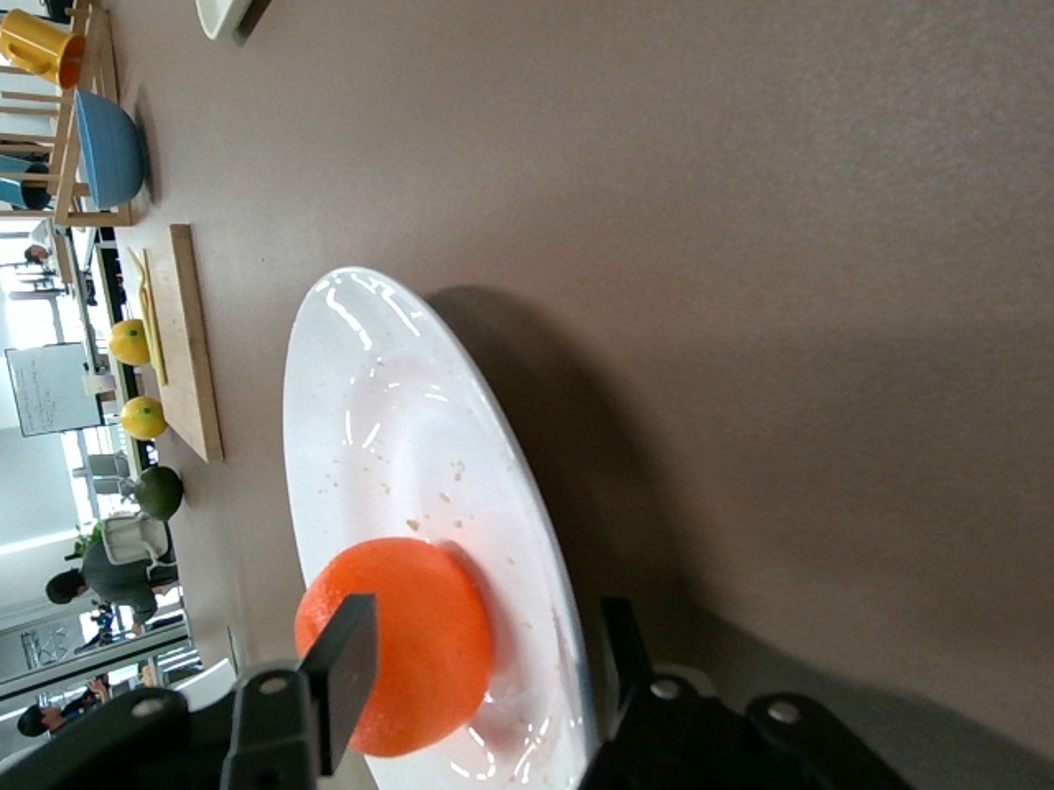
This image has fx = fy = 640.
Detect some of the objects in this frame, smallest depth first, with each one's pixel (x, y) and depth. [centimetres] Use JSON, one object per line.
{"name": "orange fruit", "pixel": [435, 655], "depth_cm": 20.5}
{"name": "white oval plate", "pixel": [391, 427], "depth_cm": 26.1}
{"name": "wooden cutting board", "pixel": [186, 397], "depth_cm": 69.5}
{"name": "blue bowl", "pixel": [111, 140], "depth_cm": 73.3}
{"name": "yellow mug", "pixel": [30, 43], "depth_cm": 79.3}
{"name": "yellow utensil", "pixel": [145, 293], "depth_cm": 81.4}
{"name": "wooden dish rack", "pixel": [96, 43], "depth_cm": 82.0}
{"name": "yellow lemon", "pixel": [127, 341], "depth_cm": 90.0}
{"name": "yellow lemon", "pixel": [142, 417], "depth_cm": 96.7}
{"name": "green avocado", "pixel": [158, 491], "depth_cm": 99.7}

